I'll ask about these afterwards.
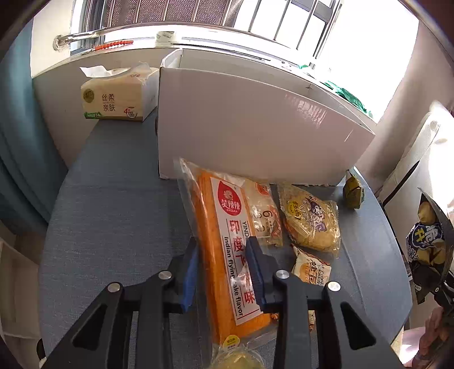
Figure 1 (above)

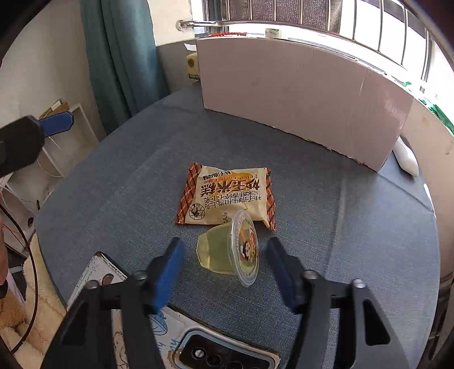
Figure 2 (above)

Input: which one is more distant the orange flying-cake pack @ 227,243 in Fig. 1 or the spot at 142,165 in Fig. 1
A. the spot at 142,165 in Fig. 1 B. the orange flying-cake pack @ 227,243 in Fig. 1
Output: A
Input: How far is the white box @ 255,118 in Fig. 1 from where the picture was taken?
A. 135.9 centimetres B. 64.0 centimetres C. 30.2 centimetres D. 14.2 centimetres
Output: D
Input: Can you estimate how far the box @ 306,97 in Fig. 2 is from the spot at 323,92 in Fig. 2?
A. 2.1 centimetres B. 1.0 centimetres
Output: A
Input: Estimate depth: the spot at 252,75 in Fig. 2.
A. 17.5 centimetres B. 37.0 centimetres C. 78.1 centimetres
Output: A
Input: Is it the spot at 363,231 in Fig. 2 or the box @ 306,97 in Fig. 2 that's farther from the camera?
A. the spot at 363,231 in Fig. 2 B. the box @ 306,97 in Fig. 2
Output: B
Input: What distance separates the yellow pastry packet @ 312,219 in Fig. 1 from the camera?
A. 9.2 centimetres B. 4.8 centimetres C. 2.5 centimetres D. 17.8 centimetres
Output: D
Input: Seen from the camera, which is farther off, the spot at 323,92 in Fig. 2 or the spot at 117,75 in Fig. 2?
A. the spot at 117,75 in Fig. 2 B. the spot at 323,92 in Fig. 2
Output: A
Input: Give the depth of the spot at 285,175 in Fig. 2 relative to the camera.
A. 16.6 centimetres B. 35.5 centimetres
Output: A
